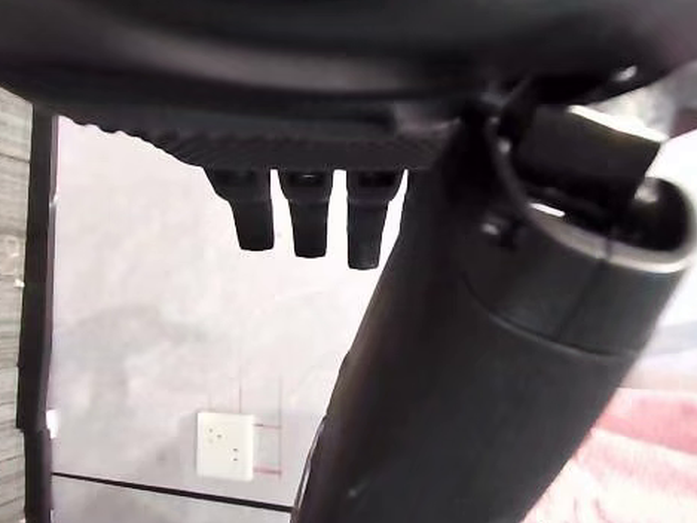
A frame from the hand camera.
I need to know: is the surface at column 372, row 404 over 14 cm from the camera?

No.

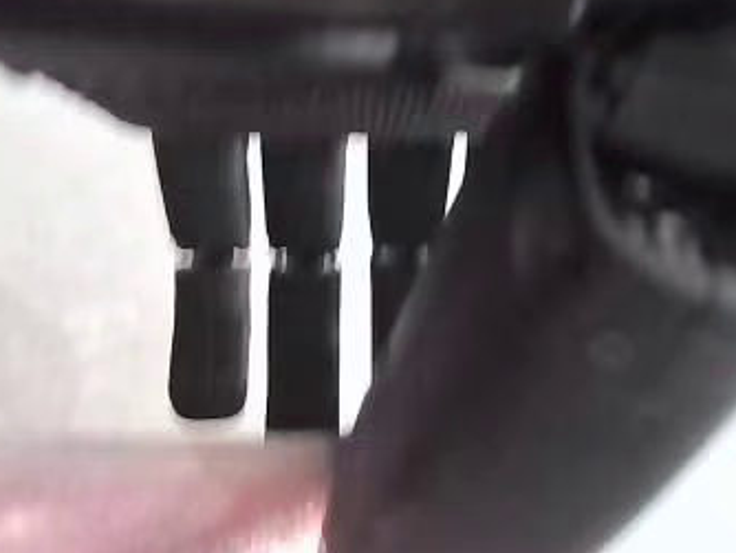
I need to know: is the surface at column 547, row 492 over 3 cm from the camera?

Yes.

